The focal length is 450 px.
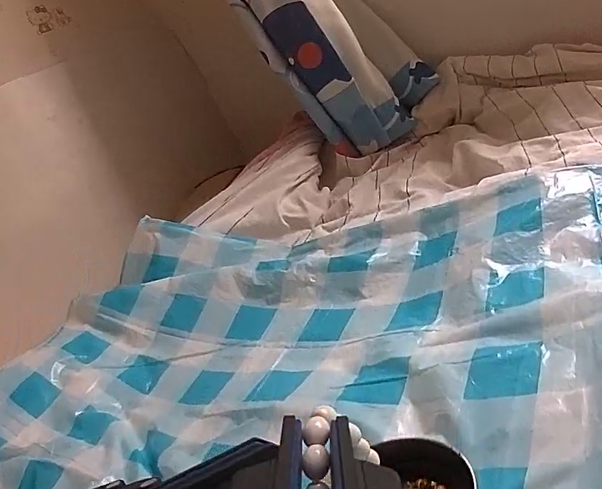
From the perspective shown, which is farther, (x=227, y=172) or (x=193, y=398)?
(x=227, y=172)

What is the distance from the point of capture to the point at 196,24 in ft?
3.945

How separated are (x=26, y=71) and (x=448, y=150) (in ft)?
3.203

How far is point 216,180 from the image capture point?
1.103 metres

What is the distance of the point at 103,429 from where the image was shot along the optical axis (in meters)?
0.450

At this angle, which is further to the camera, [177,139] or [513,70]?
[177,139]

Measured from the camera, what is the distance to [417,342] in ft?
1.270

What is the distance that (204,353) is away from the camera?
557 mm

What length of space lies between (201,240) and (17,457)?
43.9cm

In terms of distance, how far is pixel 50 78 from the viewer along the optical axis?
940mm

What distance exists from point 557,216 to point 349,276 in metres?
0.262

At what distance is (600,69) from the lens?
0.674m

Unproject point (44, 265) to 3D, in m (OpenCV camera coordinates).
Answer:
(-0.543, 0.025, 0.843)

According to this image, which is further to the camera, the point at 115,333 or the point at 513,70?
the point at 513,70

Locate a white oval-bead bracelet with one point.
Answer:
(317, 460)

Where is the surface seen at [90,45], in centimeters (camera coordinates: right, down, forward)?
(-56.3, -56.0, 104.2)

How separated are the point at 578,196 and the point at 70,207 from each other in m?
0.953

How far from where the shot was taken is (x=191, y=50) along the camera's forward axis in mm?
1257

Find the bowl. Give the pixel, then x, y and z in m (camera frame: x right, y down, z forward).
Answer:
(449, 486), at (0.080, 0.127, 0.206)
